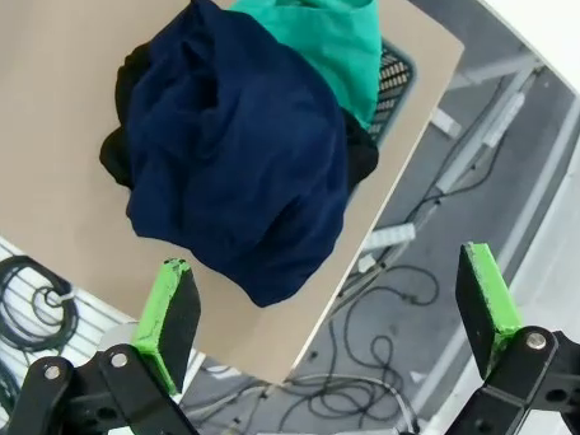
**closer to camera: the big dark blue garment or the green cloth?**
the big dark blue garment

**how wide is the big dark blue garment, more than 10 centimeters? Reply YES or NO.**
YES

